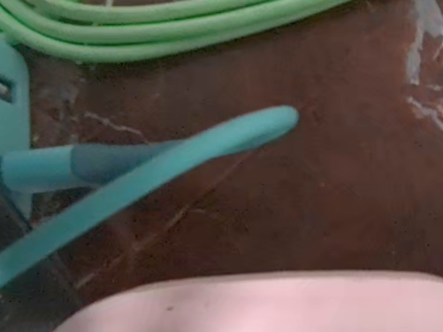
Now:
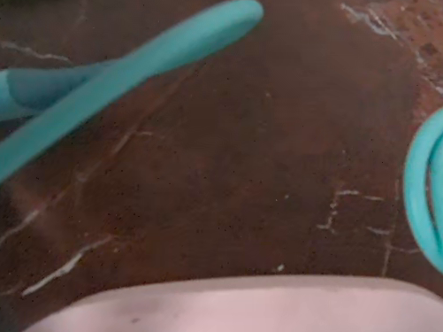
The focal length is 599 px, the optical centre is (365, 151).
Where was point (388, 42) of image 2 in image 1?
out of view
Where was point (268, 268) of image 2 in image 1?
out of view
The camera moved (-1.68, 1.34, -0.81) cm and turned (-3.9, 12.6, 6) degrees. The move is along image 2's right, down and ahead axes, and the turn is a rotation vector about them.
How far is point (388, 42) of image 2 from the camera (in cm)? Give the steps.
In image 1: out of view, so can't triangulate
Depth ~ 15.2 cm
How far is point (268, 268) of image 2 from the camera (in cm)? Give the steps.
In image 1: out of view, so can't triangulate
Depth ~ 13.9 cm
